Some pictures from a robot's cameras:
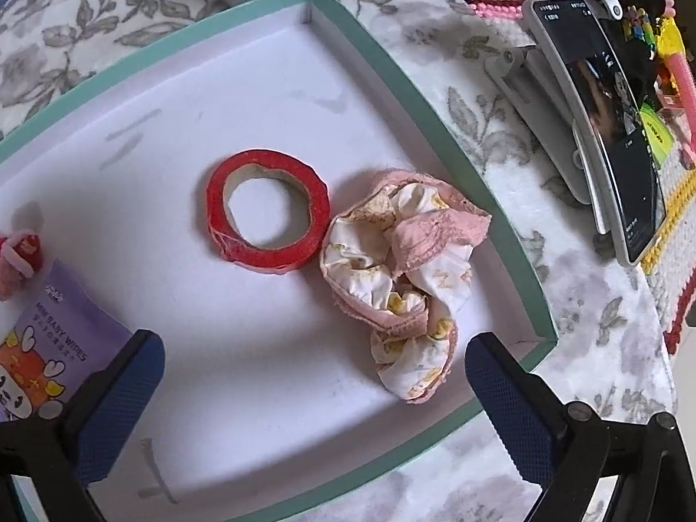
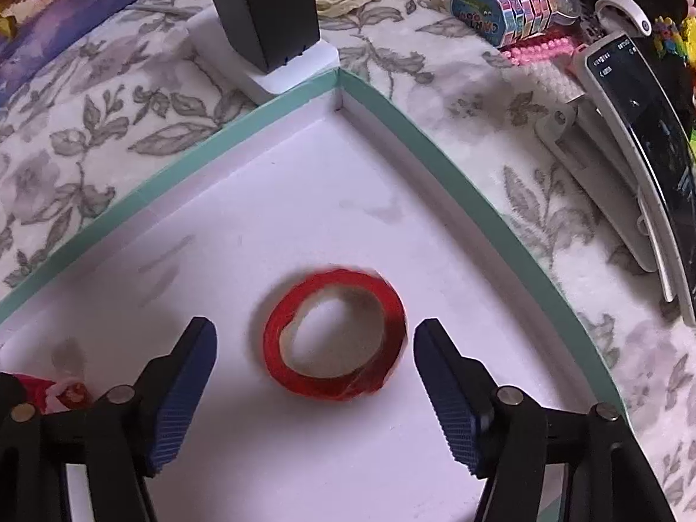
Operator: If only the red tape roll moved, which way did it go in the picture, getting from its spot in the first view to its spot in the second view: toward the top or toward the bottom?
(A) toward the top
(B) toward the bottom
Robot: B
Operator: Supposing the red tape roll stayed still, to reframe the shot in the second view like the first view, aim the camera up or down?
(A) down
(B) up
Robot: A
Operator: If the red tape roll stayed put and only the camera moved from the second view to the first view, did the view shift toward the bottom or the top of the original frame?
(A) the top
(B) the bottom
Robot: B
